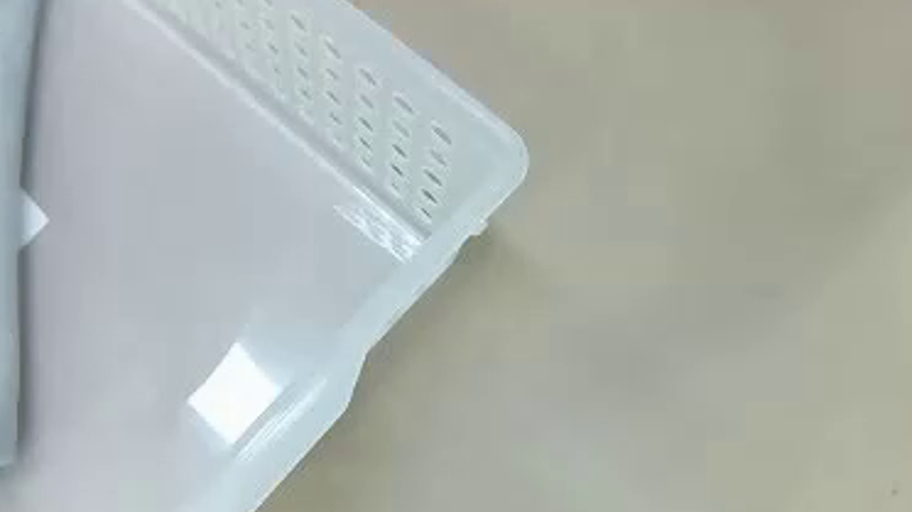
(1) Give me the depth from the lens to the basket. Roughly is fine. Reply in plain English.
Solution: The scene depth at the basket is 21 cm.
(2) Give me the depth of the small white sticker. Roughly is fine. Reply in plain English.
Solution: From the look of it, the small white sticker is 26 cm from the camera.
